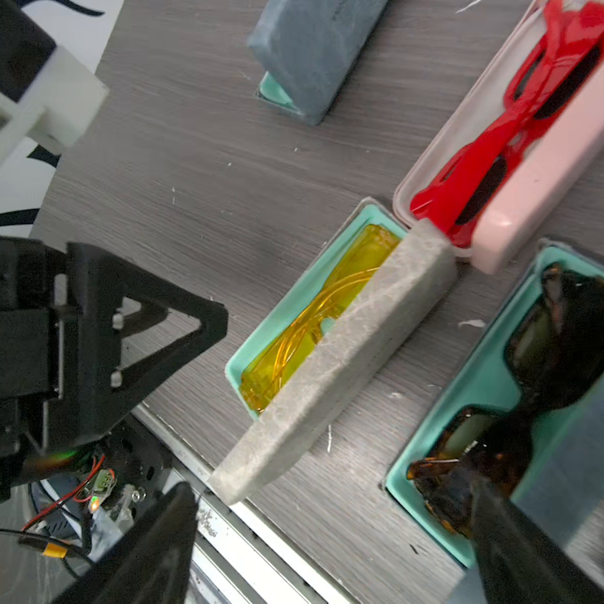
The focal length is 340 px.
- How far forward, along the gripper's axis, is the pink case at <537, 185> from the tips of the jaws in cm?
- 7.1 cm
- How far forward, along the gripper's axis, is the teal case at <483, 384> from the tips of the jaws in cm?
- 9.3 cm
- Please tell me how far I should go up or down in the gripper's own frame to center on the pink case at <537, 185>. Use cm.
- 6.8 cm up
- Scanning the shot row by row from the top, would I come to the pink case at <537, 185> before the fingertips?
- Yes
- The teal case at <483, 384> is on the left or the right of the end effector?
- Right
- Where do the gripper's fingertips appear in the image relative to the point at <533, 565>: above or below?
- Above
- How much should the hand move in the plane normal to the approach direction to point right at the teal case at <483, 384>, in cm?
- 8.0 cm right / 3.8 cm down
